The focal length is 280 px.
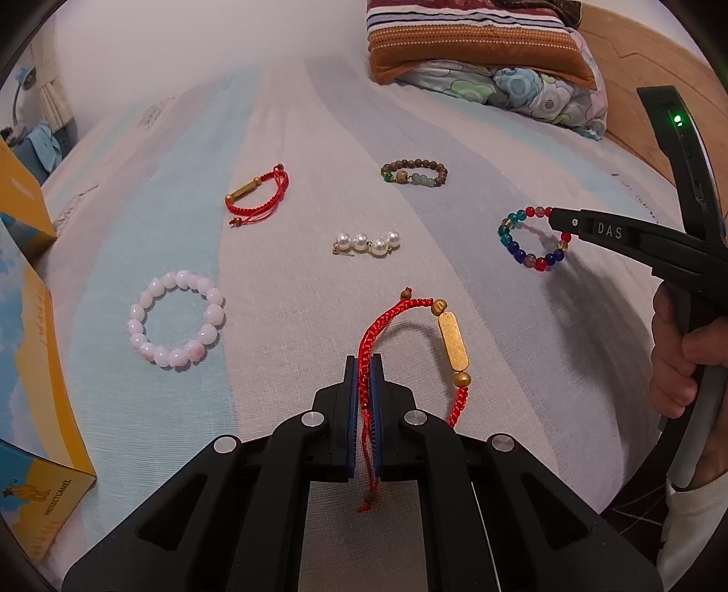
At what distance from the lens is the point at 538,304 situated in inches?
6.62

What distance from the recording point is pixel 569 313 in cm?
16.4

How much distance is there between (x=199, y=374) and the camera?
0.13m

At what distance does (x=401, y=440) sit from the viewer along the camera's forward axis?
7.2 centimetres

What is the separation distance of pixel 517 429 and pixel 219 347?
0.17 m

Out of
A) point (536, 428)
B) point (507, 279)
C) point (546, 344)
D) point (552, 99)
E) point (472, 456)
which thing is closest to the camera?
point (472, 456)

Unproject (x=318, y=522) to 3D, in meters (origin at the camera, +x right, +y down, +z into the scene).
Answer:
(-0.019, 0.098, 0.094)

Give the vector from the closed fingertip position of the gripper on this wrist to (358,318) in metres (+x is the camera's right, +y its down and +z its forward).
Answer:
(-0.002, -0.024, 0.025)

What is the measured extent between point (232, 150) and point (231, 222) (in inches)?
7.97

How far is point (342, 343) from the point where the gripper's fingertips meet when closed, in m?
0.02

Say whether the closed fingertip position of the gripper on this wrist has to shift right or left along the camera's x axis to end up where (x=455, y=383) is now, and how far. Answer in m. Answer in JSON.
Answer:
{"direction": "right", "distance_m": 0.044}

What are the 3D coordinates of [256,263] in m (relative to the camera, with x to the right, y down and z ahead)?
(-0.070, -0.024, 0.176)

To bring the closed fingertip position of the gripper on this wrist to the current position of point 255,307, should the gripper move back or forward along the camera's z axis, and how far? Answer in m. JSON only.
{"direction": "forward", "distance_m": 0.026}

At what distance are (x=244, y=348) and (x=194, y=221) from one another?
0.461 ft

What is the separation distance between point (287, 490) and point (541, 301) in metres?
0.19

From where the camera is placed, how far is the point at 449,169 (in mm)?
271

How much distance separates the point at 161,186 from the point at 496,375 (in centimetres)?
39.2

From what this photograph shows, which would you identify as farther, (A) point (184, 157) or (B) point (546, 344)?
(A) point (184, 157)

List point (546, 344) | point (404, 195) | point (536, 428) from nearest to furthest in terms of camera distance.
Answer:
point (536, 428) < point (546, 344) < point (404, 195)

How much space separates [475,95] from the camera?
23.28 inches

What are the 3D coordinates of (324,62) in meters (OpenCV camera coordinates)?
(-0.135, -0.852, 0.734)

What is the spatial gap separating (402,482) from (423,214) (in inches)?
7.39

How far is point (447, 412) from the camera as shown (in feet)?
0.41

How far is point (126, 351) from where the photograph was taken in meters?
0.13

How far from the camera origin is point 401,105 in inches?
18.44

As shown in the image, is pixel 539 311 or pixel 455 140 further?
pixel 455 140

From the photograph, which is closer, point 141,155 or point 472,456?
point 472,456
